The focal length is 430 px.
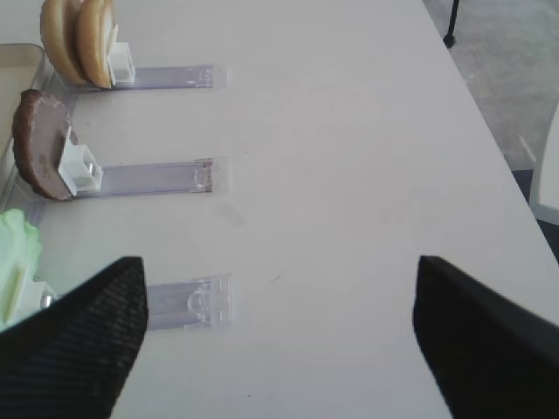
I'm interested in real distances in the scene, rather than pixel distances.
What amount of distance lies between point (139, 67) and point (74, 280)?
0.248 metres

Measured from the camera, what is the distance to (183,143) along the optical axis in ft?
1.287

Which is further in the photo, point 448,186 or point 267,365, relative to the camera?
point 448,186

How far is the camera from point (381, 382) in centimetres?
27.9

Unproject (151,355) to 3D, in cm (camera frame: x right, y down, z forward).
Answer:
(-8.4, 10.3, 27.8)

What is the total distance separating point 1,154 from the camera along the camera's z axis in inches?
13.67

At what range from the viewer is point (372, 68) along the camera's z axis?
1.562 feet

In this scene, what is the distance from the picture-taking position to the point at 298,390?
0.272m

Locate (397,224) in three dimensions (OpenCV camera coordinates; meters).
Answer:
(0.095, 0.023, 0.351)

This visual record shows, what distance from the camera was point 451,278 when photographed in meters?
0.103

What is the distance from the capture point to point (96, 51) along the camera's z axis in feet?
1.239

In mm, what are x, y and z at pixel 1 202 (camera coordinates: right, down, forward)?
(-210, 5, 322)

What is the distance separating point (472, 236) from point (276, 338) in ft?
0.595

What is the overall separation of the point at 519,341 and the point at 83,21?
39.9 centimetres

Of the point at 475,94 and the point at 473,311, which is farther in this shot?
the point at 475,94

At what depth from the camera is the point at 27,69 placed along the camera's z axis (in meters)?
0.425

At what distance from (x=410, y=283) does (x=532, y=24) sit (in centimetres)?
212.1

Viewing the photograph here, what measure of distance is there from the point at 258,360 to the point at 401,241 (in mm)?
145

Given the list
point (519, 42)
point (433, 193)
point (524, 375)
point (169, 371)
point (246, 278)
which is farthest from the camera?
point (519, 42)

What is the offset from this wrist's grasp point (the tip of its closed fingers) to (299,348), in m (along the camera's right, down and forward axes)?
(0.012, 0.077, 0.164)

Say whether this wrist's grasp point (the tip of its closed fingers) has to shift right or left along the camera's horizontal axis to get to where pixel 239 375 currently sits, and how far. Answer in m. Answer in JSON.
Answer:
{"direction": "left", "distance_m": 0.027}

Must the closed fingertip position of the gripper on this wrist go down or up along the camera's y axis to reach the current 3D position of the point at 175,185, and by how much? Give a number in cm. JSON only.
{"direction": "up", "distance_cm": 3.4}

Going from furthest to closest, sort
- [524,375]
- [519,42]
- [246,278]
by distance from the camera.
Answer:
[519,42] → [246,278] → [524,375]

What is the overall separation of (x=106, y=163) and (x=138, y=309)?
0.289m

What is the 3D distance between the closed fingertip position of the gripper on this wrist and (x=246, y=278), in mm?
196

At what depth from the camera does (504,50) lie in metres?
1.820
